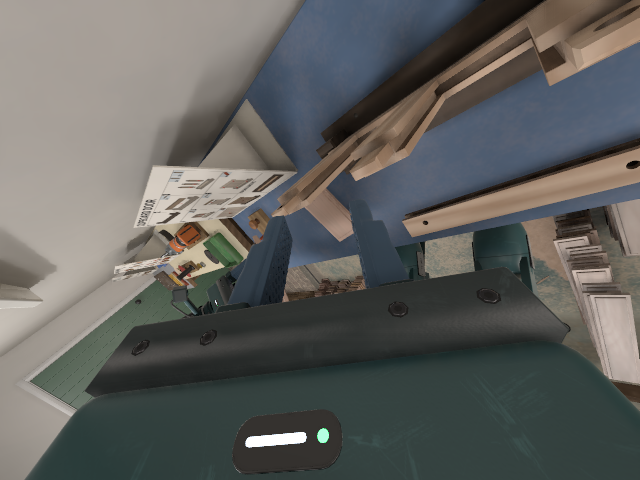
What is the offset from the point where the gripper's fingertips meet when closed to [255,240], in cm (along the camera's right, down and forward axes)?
(-12.9, 1.3, 32.4)

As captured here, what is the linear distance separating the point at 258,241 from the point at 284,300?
0.132m

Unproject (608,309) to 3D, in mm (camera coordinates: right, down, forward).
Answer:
(1001, 241, 824)

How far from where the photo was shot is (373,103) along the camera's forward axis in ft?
1.297

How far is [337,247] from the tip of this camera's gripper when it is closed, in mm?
558

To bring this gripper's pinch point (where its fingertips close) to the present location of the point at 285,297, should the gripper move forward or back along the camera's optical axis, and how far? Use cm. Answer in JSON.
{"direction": "forward", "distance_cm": 33.3}

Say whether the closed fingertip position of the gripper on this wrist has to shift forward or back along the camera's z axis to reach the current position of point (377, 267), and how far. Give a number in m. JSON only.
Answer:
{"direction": "back", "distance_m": 0.063}

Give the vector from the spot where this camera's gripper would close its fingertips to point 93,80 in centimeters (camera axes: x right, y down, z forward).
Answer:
(-24.6, -16.2, 10.6)

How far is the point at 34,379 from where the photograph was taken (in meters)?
2.168

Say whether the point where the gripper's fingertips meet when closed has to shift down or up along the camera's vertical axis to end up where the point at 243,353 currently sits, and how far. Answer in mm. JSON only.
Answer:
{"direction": "down", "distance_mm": 39}

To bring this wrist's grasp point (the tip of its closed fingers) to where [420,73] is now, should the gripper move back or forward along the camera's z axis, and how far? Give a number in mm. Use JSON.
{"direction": "forward", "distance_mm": 187}

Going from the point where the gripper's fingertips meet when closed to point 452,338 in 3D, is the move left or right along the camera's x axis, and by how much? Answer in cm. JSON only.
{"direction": "right", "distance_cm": 2.8}

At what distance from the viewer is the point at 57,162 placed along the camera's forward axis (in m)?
0.336

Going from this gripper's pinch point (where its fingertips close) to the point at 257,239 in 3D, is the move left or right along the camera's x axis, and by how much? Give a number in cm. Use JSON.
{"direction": "left", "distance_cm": 12.5}

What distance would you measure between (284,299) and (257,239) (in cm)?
13.4

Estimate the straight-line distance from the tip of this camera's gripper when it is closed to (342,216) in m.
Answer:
0.450

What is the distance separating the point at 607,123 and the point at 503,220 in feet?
0.567

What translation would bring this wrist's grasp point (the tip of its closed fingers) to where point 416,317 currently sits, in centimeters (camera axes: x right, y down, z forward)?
(2.3, 3.0, -9.7)

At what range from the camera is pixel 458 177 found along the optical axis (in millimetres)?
416

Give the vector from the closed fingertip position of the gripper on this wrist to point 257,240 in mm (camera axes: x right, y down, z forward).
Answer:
(-125, 13, 324)
